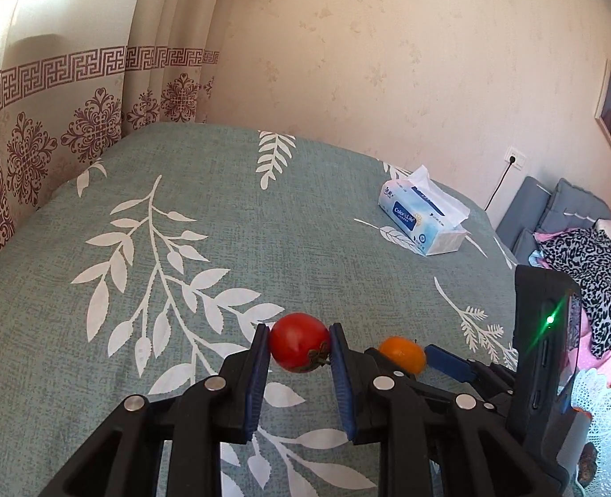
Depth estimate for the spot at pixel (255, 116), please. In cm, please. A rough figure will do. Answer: Estimated at 103 cm.
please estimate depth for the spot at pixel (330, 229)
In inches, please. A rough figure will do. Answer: Looks like 13 in.
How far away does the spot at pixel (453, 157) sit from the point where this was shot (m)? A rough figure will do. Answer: Around 1.18 m.
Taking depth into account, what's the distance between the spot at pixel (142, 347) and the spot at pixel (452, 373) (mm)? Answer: Around 248 mm, point to point.
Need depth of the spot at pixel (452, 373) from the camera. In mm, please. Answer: Somewhere near 190 mm.
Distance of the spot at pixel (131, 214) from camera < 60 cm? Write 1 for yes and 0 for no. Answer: 1
